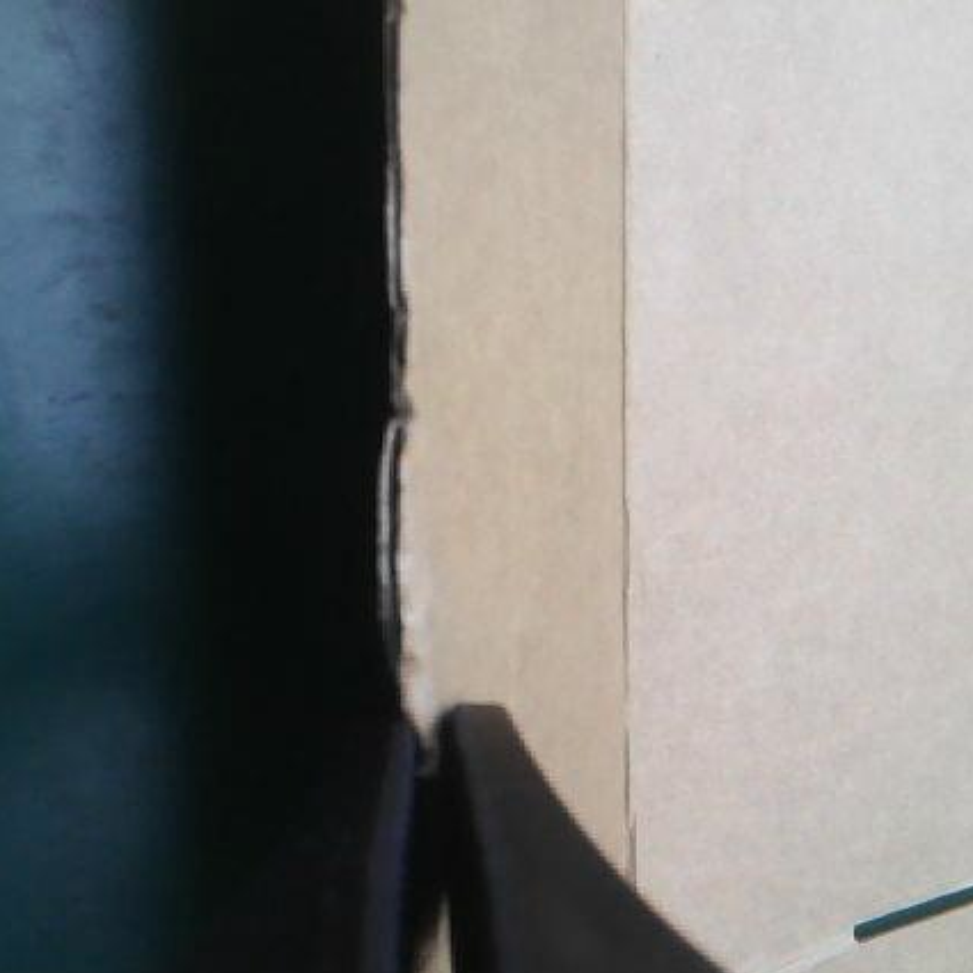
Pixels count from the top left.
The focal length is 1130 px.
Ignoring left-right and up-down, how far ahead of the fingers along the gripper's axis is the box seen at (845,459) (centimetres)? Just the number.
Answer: 11.6
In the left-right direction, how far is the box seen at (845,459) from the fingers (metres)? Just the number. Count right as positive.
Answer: 0.085
